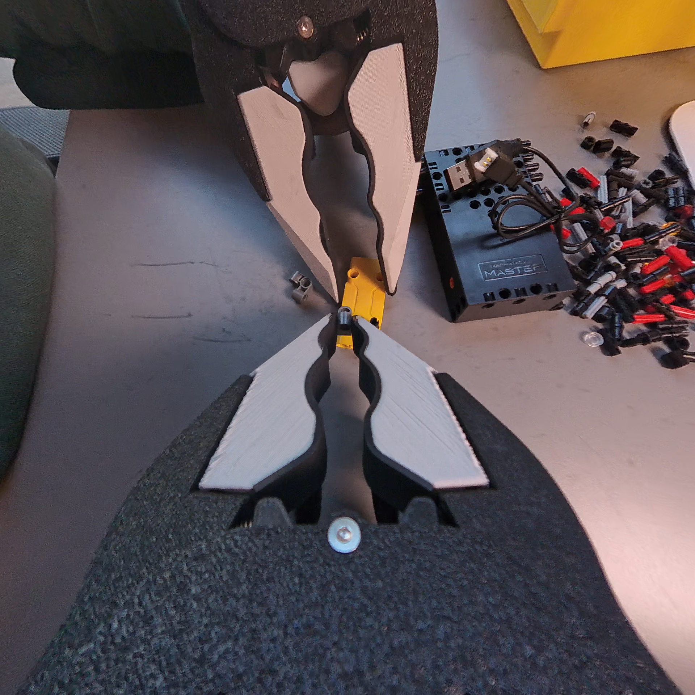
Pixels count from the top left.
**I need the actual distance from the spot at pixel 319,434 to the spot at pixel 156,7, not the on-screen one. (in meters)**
0.280 m

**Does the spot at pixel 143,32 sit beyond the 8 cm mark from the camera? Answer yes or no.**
Yes

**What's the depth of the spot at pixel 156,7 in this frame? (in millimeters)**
It's roughly 182 mm from the lens.

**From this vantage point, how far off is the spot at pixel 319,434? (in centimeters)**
It's about 7.5 cm away.

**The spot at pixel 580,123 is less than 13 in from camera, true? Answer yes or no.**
Yes

